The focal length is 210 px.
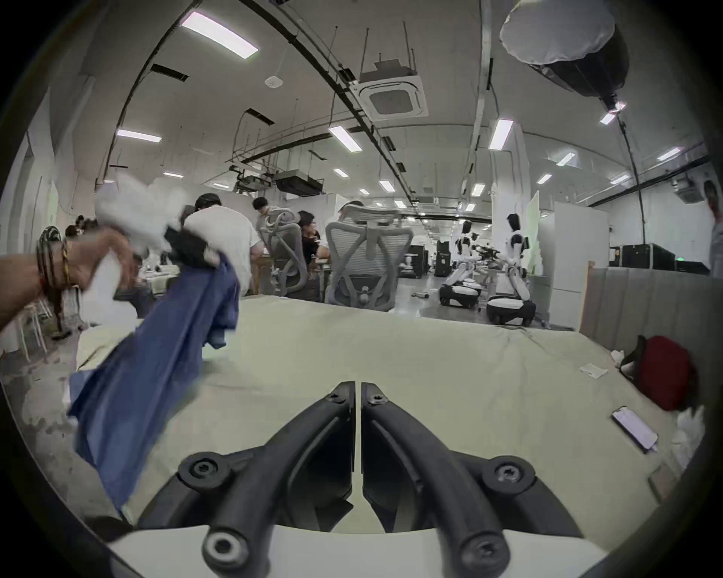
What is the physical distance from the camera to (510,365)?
1.663 feet

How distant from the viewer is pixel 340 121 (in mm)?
3995

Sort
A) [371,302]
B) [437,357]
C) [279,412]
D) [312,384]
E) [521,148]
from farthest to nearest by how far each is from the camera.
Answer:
[521,148] > [371,302] > [437,357] > [312,384] > [279,412]

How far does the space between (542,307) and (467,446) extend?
10.937 feet

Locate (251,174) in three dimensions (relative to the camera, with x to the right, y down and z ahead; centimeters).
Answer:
(-381.0, -398.5, 608.9)

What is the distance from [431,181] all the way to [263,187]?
5.97 metres

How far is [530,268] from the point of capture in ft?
8.81

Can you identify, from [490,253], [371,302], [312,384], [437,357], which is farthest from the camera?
[490,253]

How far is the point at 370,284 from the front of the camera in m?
1.30

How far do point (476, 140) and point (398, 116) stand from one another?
9.230 feet

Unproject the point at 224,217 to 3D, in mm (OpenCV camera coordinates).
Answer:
(-896, -470, 1164)

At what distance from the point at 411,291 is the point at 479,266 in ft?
5.55

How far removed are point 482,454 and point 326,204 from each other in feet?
23.88

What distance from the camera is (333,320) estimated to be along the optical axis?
2.985 ft

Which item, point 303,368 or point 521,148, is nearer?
point 303,368

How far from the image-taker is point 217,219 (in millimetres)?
1124

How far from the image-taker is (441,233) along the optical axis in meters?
6.88

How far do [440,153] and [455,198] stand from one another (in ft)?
5.74

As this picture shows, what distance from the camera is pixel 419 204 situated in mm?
7141

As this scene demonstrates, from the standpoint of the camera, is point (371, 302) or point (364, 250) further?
point (371, 302)

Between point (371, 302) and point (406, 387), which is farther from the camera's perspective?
point (371, 302)

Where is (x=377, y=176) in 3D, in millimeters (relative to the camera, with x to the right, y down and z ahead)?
(574, -3997, 6926)

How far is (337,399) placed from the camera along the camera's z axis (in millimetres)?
87
